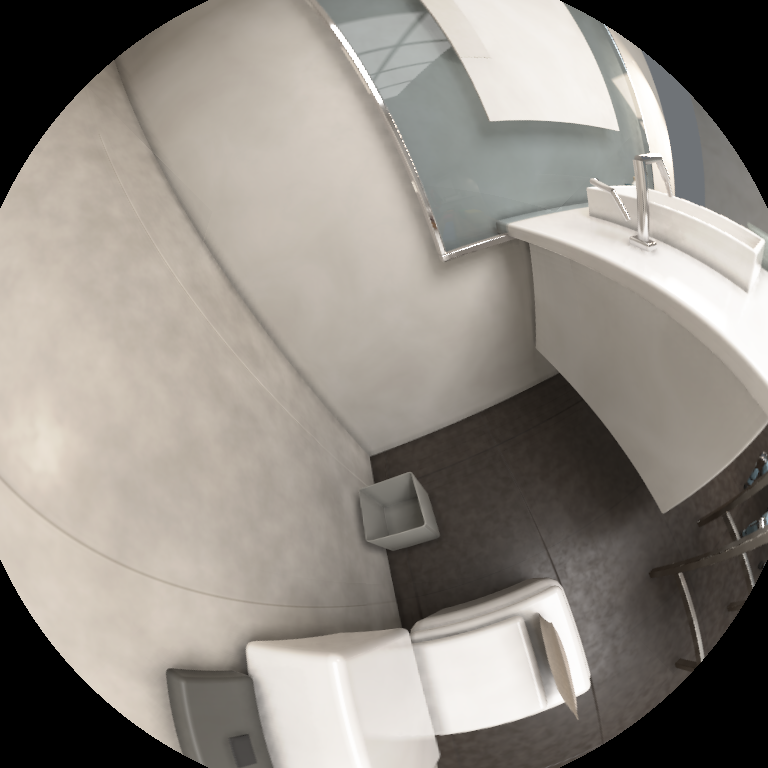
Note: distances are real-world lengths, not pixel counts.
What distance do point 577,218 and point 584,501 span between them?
1.15 m

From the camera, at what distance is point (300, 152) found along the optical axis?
50.7cm

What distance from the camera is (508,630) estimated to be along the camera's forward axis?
0.34 metres

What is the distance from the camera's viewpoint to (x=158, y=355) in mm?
371

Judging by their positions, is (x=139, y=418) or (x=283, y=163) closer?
(x=139, y=418)

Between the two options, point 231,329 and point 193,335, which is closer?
point 193,335

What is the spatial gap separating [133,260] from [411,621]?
153.7 centimetres

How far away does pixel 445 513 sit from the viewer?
1.08 metres

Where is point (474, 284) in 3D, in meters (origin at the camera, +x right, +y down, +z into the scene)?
(0.352, -0.388, 0.897)

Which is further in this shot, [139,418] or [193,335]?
[193,335]

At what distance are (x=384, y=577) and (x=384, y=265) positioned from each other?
4.104ft

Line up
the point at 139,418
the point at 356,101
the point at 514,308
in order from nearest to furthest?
the point at 139,418 < the point at 356,101 < the point at 514,308

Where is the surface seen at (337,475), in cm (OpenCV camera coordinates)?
(-18.9, 37.1, 97.6)

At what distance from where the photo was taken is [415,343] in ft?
3.39

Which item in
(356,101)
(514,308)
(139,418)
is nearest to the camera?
(139,418)

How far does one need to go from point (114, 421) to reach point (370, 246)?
0.82 metres

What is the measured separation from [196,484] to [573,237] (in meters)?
1.04

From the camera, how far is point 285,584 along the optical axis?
42.6cm

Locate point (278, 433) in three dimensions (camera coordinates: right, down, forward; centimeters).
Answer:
(-32.0, 15.0, 71.7)

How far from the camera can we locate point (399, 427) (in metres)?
1.36

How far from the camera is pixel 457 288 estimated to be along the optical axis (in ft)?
2.95

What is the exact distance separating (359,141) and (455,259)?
0.53 m

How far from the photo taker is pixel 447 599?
30.98 inches
